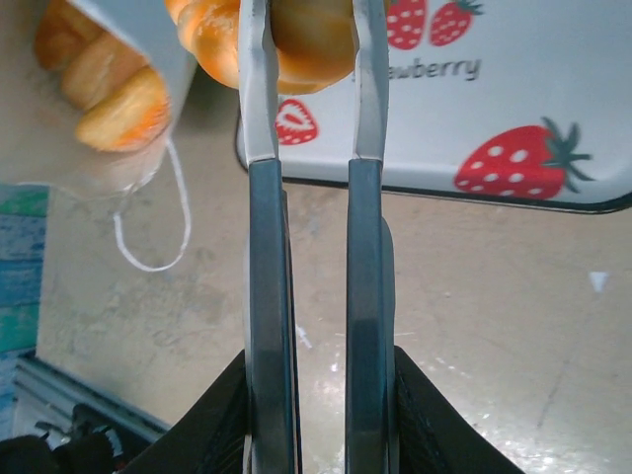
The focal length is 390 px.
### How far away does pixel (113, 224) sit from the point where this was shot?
About 54.8 cm from the camera.

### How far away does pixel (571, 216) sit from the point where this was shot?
About 26.1 cm from the camera.

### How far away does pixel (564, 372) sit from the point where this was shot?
About 26.0 cm from the camera.

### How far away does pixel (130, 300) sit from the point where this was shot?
About 51.9 cm from the camera.

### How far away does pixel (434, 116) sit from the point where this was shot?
About 31.1 cm from the camera.

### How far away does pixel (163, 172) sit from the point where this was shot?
About 49.3 cm from the camera.

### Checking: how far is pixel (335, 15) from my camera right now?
Depth: 12.1 cm.

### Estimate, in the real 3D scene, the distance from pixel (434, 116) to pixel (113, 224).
46.0 cm or so.

